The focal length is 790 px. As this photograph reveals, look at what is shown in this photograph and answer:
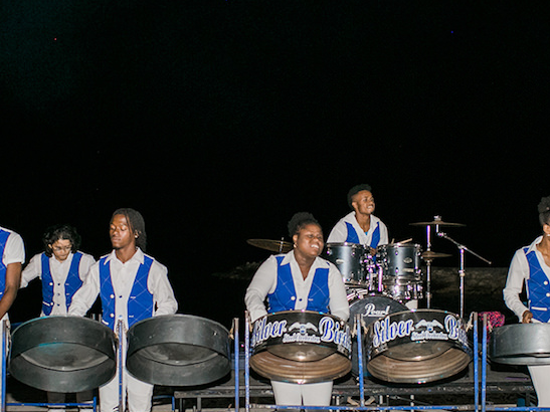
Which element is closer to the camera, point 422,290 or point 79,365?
point 79,365

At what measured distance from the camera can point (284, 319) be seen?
9.51ft

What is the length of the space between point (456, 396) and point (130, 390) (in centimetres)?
310

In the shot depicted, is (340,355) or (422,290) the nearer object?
(340,355)

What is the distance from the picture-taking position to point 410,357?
326 centimetres

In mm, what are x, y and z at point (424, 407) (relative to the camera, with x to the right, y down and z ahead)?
(633, 853, 3289)

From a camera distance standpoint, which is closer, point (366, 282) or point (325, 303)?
point (325, 303)

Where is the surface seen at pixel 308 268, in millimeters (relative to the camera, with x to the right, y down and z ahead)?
(146, 276, 3456)

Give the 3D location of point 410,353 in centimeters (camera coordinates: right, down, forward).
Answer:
(56, 61, 324)

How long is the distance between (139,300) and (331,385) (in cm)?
89

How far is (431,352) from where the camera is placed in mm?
3280

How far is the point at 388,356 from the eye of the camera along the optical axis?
3207 mm

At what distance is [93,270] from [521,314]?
1.86 meters

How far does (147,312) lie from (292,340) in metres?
0.81

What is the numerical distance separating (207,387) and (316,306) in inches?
34.6

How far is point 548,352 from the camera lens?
3134 millimetres

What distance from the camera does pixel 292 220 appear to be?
3.64m

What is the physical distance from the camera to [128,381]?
132 inches

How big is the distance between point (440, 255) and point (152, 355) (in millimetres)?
2590

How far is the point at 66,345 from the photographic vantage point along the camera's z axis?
313 centimetres

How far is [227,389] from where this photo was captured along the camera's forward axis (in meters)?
3.82
